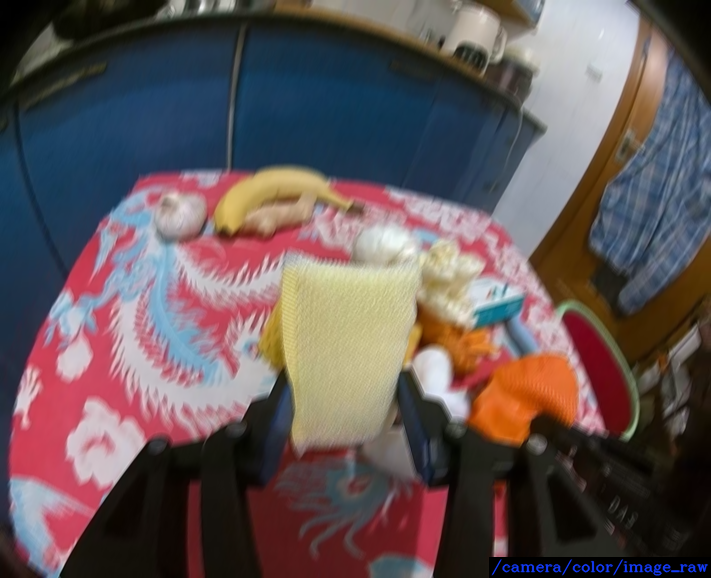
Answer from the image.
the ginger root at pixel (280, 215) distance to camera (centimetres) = 24.4
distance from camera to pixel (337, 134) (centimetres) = 48.0
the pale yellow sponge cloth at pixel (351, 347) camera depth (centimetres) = 10.4
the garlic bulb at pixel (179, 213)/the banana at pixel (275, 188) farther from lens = banana
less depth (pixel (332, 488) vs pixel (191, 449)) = pixel (191, 449)
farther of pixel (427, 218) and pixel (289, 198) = pixel (427, 218)
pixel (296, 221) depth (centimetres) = 25.9
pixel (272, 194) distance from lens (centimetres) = 26.7
